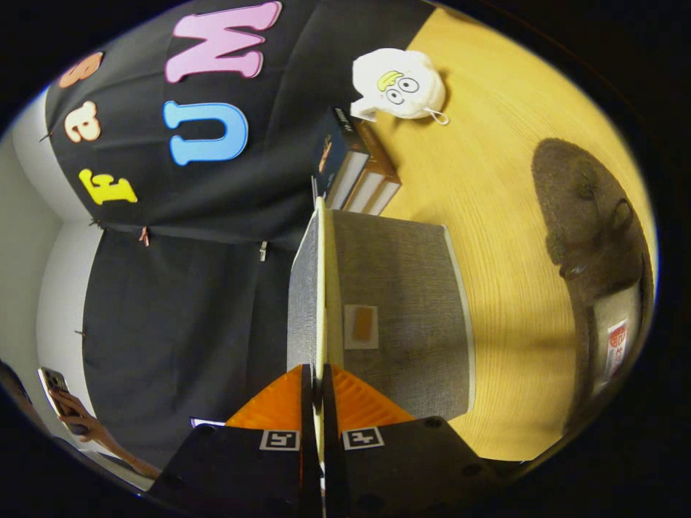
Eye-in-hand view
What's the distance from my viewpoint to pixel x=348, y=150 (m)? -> Roughly 0.326 metres from the viewpoint.
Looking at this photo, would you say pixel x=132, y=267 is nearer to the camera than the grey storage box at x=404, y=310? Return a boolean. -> false
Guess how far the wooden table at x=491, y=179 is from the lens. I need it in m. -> It's roughly 0.221 metres from the lens.
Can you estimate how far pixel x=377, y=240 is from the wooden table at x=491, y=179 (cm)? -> Straight line: 16.1 centimetres.
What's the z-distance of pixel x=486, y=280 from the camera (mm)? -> Close to 231 millimetres.
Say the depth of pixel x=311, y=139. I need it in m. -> About 0.707 metres.
